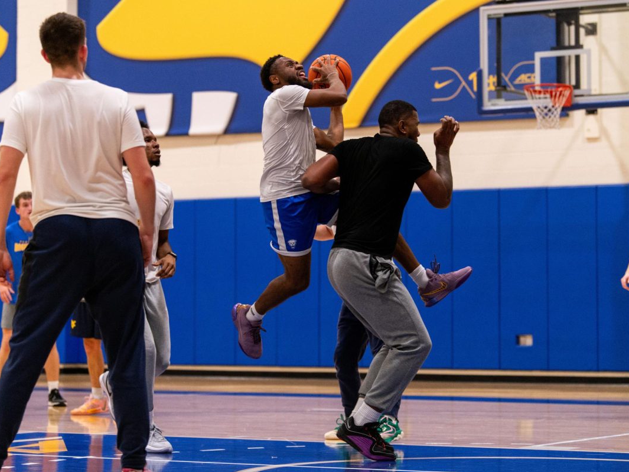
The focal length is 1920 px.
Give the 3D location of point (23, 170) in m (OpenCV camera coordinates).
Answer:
(-3.92, -0.88, 25.88)

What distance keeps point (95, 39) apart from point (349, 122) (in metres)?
4.25

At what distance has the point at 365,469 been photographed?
30.0 feet

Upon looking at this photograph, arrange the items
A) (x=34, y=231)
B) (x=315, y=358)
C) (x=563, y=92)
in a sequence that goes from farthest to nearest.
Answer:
(x=315, y=358) → (x=563, y=92) → (x=34, y=231)

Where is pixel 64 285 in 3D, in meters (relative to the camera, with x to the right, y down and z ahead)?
(-0.94, 0.19, 7.22)

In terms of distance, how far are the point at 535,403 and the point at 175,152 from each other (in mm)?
9133

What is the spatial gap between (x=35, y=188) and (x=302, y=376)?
1652cm

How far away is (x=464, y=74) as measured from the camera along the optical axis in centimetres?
2264

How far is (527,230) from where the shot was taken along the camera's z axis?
22082 millimetres

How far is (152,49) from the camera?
25.3 meters

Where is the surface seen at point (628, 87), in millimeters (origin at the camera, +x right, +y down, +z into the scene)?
(3443, -1624, 21106)

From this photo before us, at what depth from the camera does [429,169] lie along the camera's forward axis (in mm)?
9927

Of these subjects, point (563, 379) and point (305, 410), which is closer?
point (305, 410)

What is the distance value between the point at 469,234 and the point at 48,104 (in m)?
15.4

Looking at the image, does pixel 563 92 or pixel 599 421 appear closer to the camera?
pixel 599 421

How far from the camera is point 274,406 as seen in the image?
16.6 m

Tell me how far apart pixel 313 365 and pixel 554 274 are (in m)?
3.38

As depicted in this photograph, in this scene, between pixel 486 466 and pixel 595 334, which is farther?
pixel 595 334

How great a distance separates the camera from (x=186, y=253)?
971 inches

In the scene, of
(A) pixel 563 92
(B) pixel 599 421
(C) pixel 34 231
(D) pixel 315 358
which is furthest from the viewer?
(D) pixel 315 358

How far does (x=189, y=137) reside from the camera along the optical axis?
25.1 meters

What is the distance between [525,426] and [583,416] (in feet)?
5.46

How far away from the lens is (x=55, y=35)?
732 centimetres
